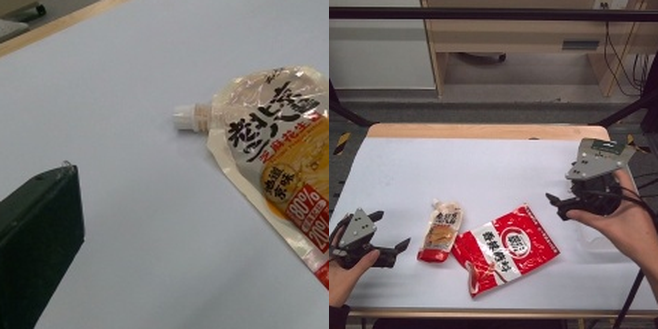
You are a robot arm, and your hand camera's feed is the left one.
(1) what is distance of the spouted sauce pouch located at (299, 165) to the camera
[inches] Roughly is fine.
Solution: Around 7 inches.
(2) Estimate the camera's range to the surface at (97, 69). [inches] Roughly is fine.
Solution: Around 13 inches.
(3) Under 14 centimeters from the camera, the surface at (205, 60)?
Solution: No.
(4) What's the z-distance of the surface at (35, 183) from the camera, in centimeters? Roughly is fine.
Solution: Around 9 centimeters.
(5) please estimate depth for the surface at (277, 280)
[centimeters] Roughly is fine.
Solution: Around 16 centimeters.
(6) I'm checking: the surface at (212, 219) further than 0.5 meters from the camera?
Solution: No.
